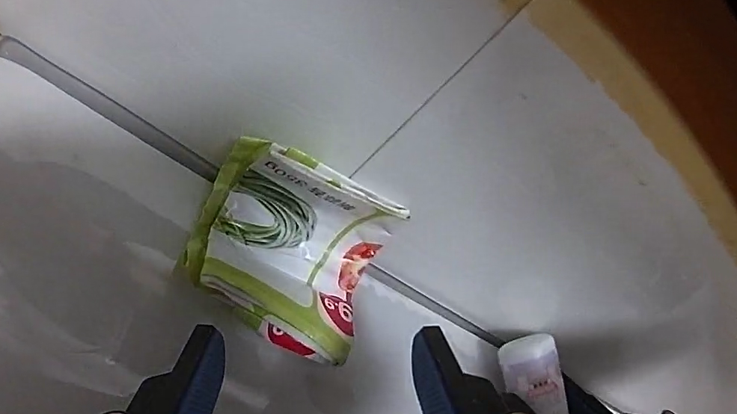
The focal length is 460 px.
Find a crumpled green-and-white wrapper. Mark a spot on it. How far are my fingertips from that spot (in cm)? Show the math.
Where the fingertips would meet: at (324, 331), depth ≈ 13.1 cm
Crumpled green-and-white wrapper: at (288, 251), depth ≈ 13.9 cm
Ahead = object depth − fingertip depth = 13.9 − 13.1 = 0.8 cm
Right of the fingertips ≈ -1.1 cm
Down from the fingertips ≈ -2.3 cm
Distance = √(ahead² + right² + down²) = √(0.8² + (-1.1)² + (-2.3)²) = 2.7 cm
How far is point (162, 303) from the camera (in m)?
0.12
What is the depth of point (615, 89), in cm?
9.6
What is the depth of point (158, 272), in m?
0.12
